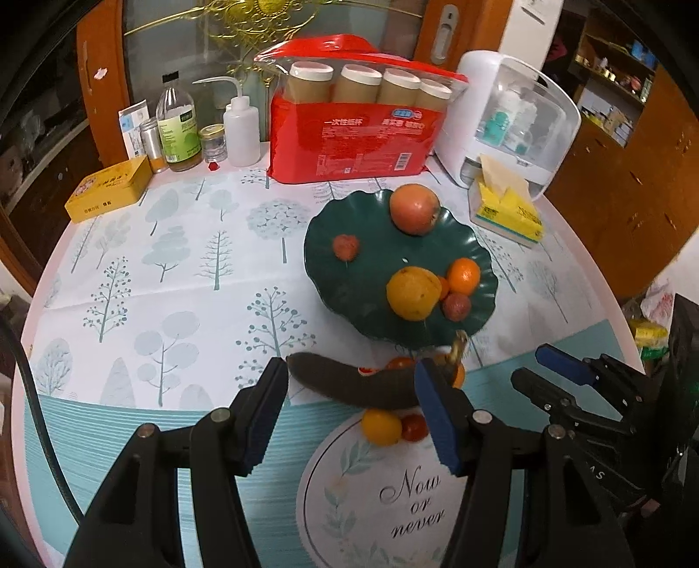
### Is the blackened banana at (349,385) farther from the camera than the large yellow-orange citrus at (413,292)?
No

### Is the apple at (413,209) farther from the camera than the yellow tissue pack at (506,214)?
No

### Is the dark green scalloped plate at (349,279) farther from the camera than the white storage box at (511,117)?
No

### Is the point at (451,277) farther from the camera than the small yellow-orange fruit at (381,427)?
Yes

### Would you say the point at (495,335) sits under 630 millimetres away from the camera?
Yes

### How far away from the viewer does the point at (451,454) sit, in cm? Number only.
6.7

